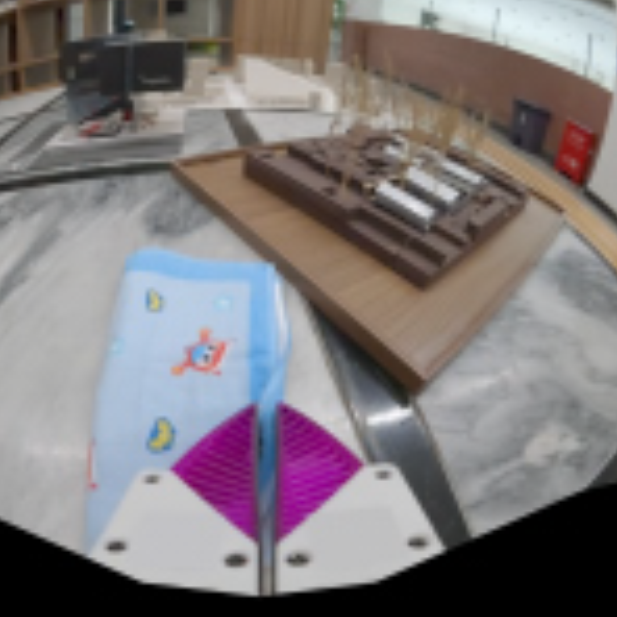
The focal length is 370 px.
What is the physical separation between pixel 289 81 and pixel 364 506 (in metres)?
1.094

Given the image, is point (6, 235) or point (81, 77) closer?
point (6, 235)

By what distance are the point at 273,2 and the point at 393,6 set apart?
5.378 m

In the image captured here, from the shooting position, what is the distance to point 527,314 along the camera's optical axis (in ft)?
1.129

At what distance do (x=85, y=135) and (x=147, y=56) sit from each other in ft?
0.684

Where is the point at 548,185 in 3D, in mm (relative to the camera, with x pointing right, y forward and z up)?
(804, 946, 363)

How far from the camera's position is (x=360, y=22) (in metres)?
5.392

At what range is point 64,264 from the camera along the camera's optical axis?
11.82 inches

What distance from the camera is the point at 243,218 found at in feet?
1.281

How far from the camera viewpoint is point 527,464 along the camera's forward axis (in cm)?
21.5

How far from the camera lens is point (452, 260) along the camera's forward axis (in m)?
0.353

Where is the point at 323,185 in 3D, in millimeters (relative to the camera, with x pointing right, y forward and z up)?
(20, 414, 144)

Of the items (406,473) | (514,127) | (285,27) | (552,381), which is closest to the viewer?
(406,473)

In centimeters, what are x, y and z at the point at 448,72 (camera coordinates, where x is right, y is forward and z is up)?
(231.0, 445.3, 349.0)

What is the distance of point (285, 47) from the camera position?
2141 mm

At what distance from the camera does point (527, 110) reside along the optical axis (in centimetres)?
293.2

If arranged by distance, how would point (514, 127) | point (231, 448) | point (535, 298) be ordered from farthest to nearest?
point (514, 127) → point (535, 298) → point (231, 448)

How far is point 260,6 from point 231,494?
109.81 inches

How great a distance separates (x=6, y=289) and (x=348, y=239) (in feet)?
1.168

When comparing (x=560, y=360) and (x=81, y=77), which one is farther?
(x=81, y=77)

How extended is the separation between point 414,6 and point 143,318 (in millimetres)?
7506

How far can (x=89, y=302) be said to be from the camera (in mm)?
270
